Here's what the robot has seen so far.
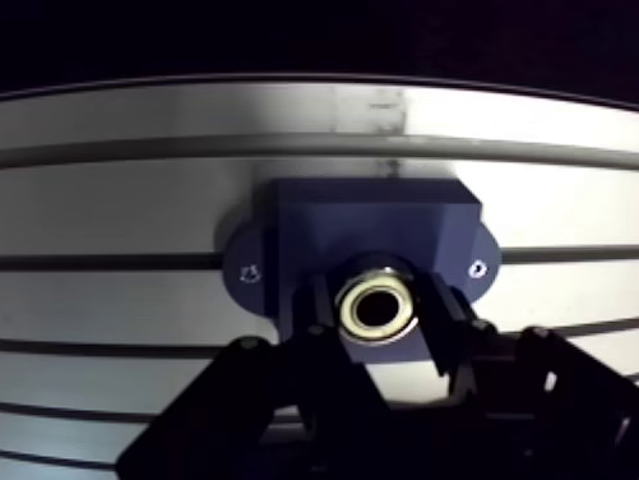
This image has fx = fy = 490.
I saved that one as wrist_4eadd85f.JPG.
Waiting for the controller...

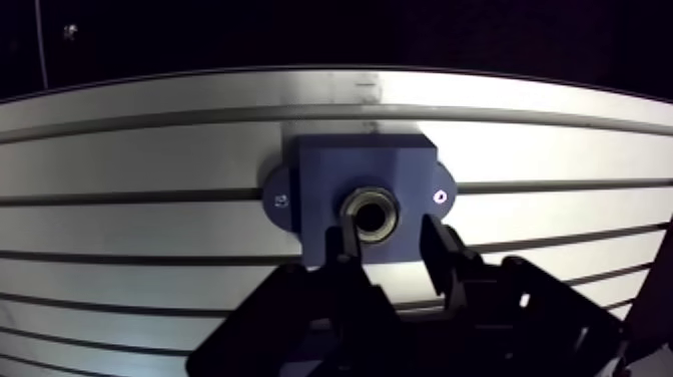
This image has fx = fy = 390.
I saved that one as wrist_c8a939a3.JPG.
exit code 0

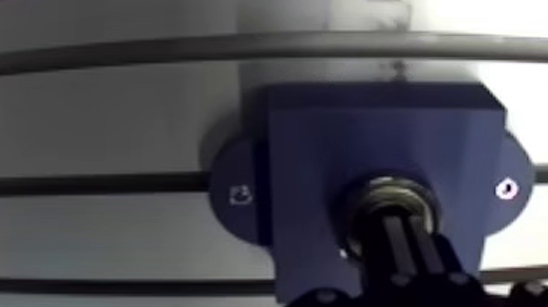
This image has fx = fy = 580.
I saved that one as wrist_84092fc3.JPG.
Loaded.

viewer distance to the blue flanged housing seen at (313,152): 177 mm
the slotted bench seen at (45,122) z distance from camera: 199 mm
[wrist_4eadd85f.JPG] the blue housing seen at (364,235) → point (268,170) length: 44 mm
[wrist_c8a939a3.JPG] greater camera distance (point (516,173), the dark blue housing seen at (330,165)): point (516,173)
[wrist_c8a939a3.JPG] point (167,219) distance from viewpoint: 237 mm
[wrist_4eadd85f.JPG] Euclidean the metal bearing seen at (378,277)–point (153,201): 92 mm
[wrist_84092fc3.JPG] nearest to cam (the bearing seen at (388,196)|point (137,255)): the bearing seen at (388,196)
